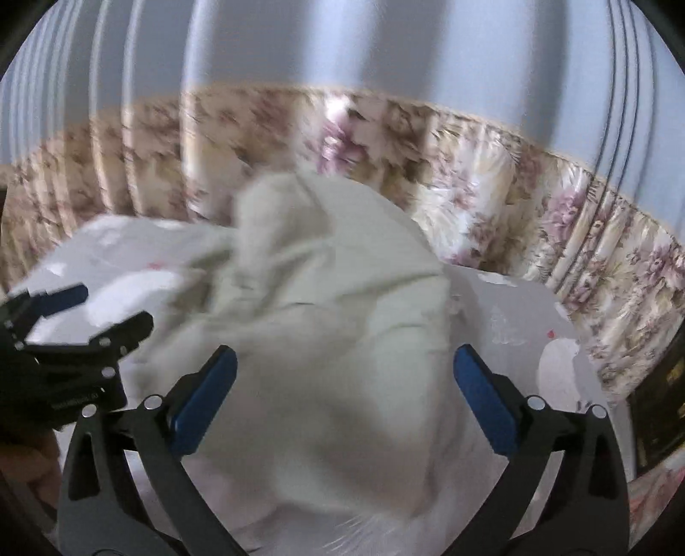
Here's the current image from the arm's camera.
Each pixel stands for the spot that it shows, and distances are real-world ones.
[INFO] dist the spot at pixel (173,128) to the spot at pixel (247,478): 24.0 inches.
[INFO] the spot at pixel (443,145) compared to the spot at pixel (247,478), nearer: The spot at pixel (247,478).
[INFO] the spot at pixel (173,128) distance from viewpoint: 16.3 inches.
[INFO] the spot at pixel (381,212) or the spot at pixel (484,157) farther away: The spot at pixel (484,157).
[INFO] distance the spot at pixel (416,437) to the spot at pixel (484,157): 16.1 inches.
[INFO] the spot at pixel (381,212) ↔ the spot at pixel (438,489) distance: 9.7 inches.
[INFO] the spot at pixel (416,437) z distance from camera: 5.2 inches.
